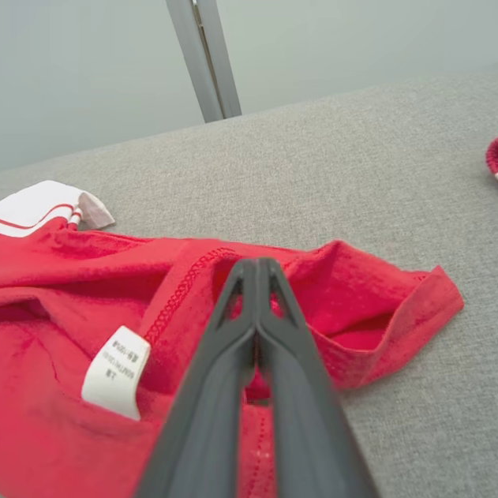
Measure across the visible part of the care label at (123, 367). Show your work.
Real size ≈ 2.8 cm
Opposite edges: (107, 408), (137, 334)
Size in the image = √((137 - 107)² + (408 - 334)²) = 80 px
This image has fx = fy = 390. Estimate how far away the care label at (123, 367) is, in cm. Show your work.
Depth = focal length × real size / size in the image = 390 × 2.8 / 80 = 13.7 cm
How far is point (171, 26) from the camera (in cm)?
64.7
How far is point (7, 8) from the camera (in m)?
0.627
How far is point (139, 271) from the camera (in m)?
0.207
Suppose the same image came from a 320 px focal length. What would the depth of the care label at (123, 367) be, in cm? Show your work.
Depth = focal length × real size / size in the image = 320 × 2.8 / 80 = 11.2 cm
